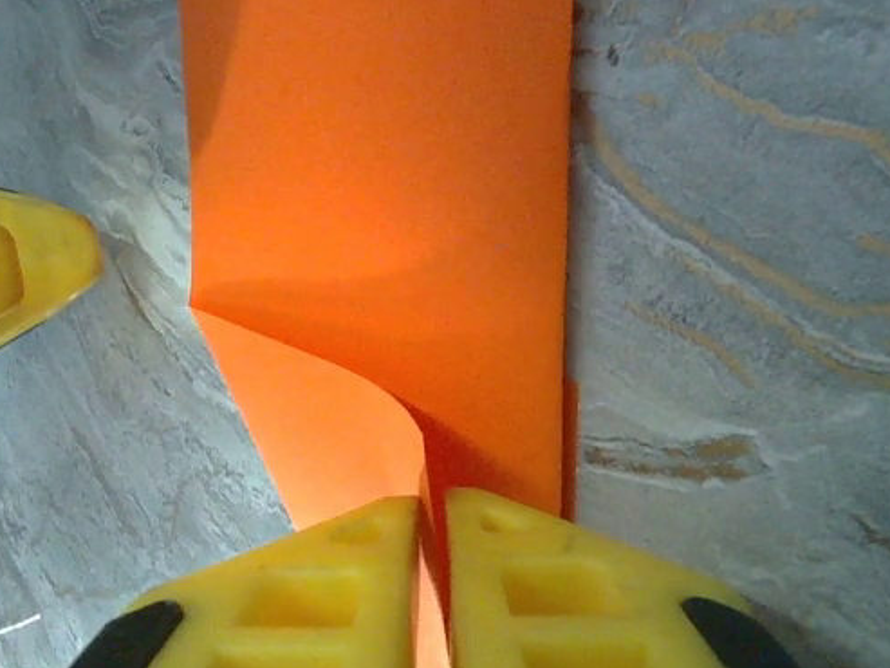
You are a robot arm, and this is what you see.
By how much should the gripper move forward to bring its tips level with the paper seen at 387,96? Approximately 48 mm.
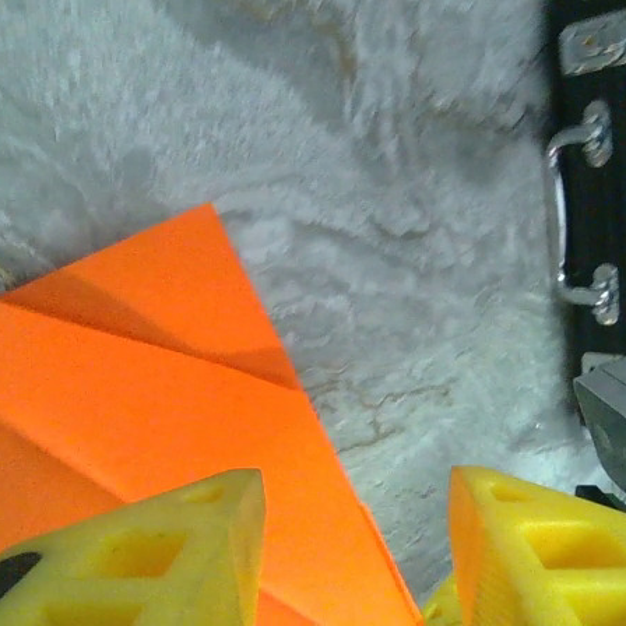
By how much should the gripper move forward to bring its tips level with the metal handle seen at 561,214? Approximately 256 mm.
